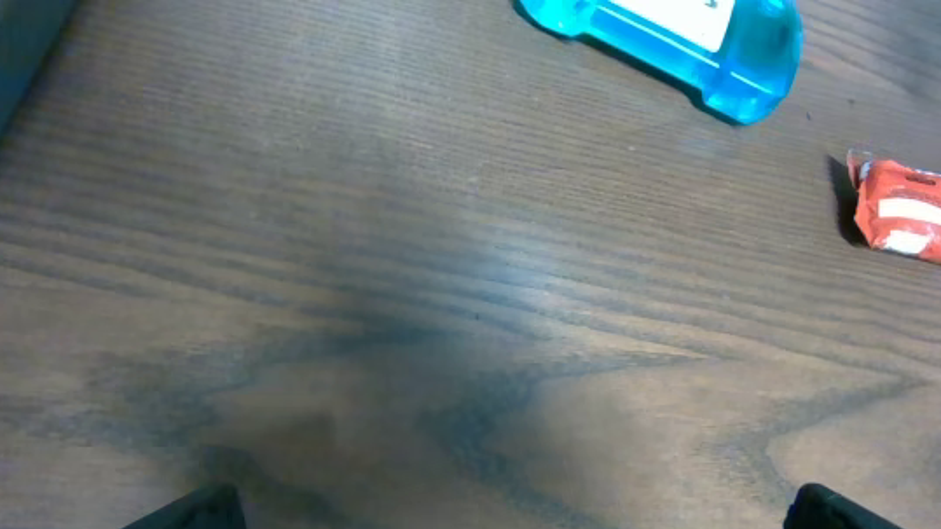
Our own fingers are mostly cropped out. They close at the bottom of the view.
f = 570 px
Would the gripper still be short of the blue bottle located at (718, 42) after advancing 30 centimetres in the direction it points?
No
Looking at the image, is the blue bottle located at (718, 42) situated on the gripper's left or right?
Pretty sure it's right.
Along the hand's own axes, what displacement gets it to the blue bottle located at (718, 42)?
Go 9.2 centimetres to the right, 7.1 centimetres up and 20.6 centimetres forward.
